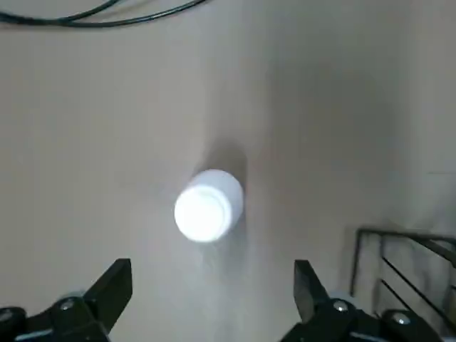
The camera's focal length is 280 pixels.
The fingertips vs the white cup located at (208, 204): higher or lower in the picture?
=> Lower.
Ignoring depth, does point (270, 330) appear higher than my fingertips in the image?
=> No.
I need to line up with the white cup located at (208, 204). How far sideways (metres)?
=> Left by 0.013 metres.
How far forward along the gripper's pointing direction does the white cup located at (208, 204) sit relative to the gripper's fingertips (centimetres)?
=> Around 10.4 centimetres.
